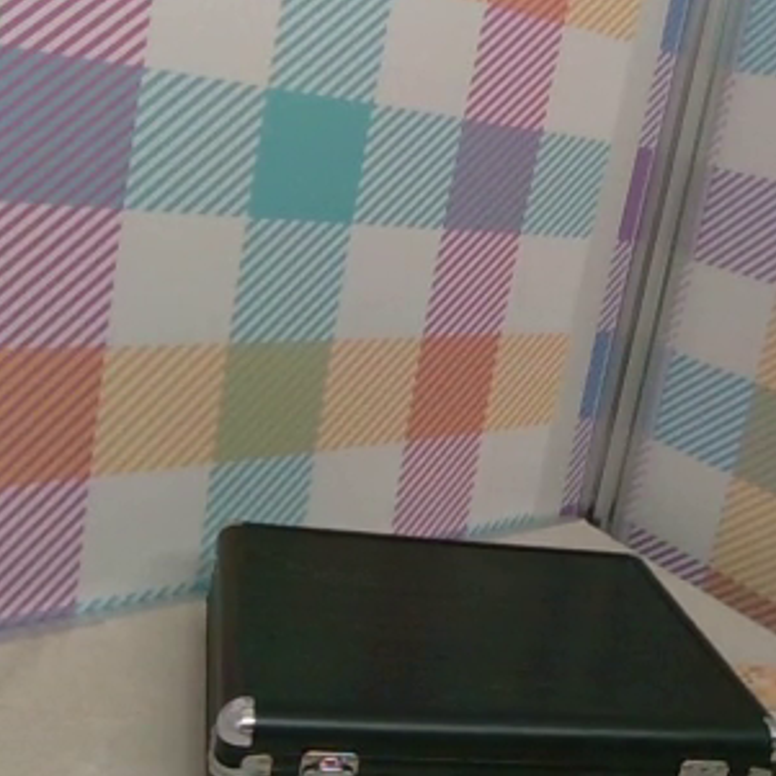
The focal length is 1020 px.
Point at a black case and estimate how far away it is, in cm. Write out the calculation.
Location: (524, 687)
Edges: (206, 673), (764, 711)
Size in pixels = √((764 − 206)² + (711 − 673)²) = 559 px
Actual size ≈ 29.8 cm
Distance = focal length × actual size / size in pixels = 1020 × 29.8 / 559 = 54.4 cm
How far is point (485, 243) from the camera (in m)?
0.83
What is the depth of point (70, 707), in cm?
54.3
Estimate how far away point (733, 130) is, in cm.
92.0
